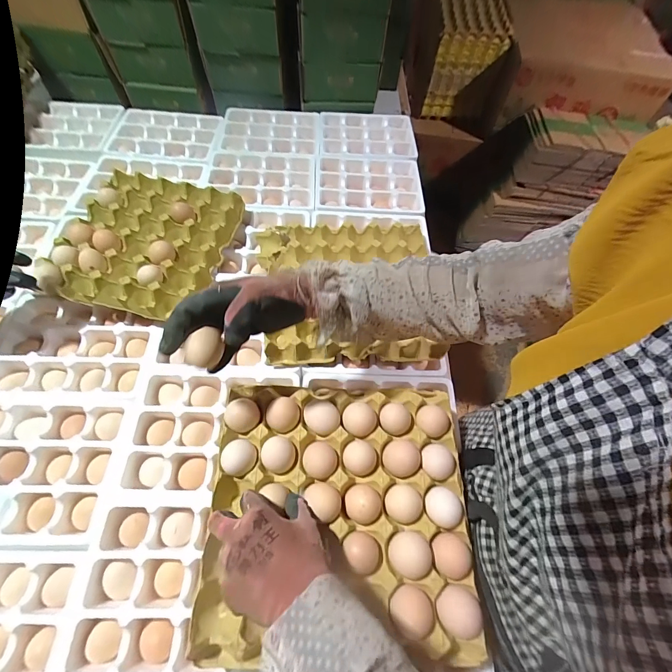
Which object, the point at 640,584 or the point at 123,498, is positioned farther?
the point at 123,498

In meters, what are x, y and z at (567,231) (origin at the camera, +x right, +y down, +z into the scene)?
(0.180, -0.081, 0.263)

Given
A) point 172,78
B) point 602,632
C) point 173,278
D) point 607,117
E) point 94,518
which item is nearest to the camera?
point 602,632

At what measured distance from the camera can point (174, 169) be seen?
797 mm

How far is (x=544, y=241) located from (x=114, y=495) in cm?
57.3

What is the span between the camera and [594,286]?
23.5 cm

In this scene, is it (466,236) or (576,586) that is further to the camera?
(466,236)

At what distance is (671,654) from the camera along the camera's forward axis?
141mm

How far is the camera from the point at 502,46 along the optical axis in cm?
163.7

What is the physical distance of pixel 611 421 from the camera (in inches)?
7.66

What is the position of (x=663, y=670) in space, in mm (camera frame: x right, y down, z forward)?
(139, 142, 144)

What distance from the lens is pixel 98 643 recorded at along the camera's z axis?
40.0cm

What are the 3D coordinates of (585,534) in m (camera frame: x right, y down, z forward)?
(0.144, 0.115, 0.196)

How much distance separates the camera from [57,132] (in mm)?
839

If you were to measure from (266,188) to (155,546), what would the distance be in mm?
684

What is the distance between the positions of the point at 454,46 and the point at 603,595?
6.986ft

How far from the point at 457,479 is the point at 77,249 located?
2.321 feet

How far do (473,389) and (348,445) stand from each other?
3.764 feet

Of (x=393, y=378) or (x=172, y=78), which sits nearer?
(x=393, y=378)

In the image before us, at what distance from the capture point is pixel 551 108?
1.46 metres

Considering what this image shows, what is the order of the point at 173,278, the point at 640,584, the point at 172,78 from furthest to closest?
1. the point at 172,78
2. the point at 173,278
3. the point at 640,584

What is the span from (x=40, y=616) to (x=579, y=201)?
6.908 feet

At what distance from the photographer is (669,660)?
0.14 meters
